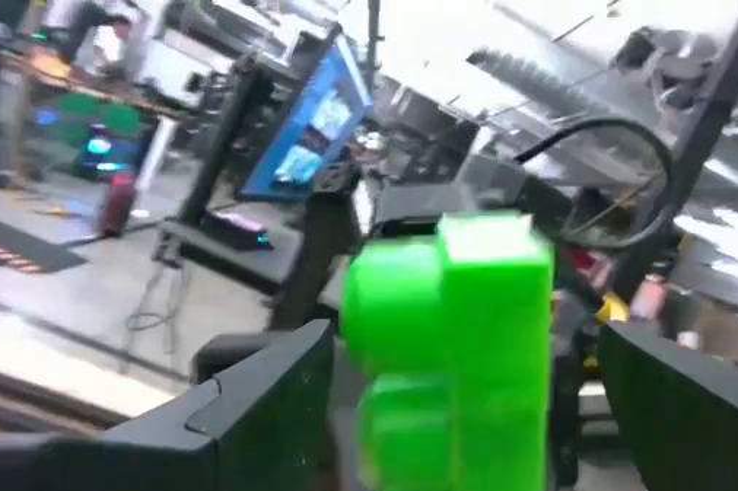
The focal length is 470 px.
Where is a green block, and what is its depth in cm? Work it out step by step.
Location: (447, 292)
Endpoints: (363, 368), (549, 368)
Size in the image = 549 - 363 = 186 px
Actual size ≈ 3.7 cm
Depth = focal length × actual size / size in the image = 470 × 3.7 / 186 = 9.3 cm
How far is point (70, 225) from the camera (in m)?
3.355
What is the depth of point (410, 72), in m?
4.445
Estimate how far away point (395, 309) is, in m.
0.092
